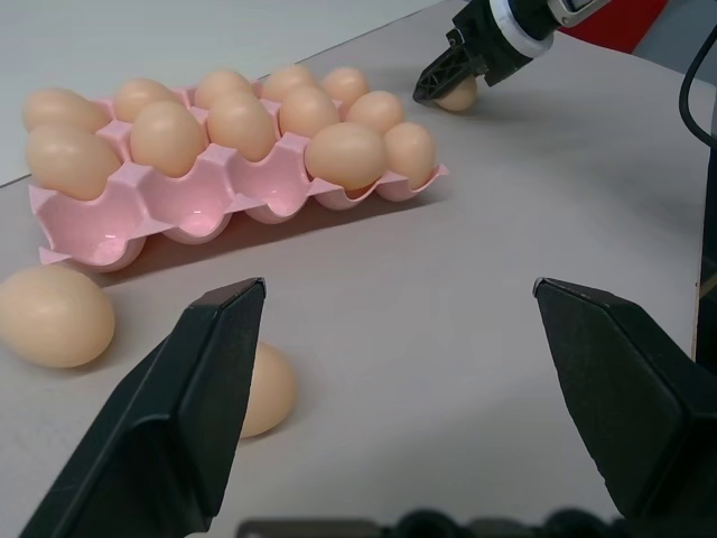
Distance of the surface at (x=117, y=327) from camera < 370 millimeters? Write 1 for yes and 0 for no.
1

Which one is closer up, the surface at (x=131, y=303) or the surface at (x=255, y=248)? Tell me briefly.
The surface at (x=131, y=303), I think.

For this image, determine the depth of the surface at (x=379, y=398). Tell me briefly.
199 millimeters from the camera.

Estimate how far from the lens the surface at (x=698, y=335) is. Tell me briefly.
The depth is 253 millimeters.

